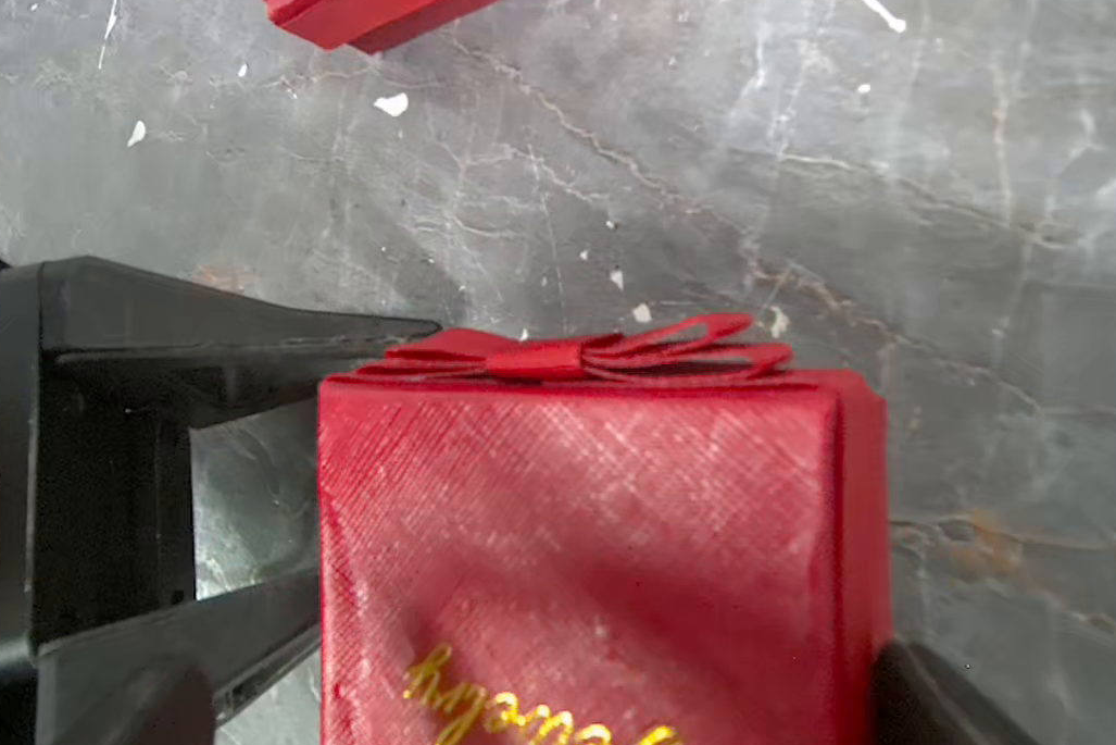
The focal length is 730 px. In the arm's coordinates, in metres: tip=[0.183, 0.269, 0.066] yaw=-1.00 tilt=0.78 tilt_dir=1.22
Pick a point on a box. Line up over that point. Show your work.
Box: pixel (585, 547)
Spot straight below the gripper: (544, 684)
Gap right in the picture: about 0.006 m
Gap up in the picture: about 0.016 m
Picture right, in the arm's axes = (cos(yaw), sin(yaw)) = (cos(-1.00), sin(-1.00)) = (0.540, -0.841)
Picture up, in the arm's axes = (-sin(yaw), cos(yaw)) = (0.841, 0.540)
Move = gap right * picture right + gap up * picture up = 0.006 * (0.540, -0.841) + 0.016 * (0.841, 0.540) = (0.017, 0.004) m
Goal = tip + move = (0.183, 0.269) + (0.017, 0.004) = (0.200, 0.273) m
Distance to move = sqrt(0.017^2 + 0.004^2) = 0.017 m
Lined up before moving (within 0.02 m)? 0.017 < 0.02, so yes
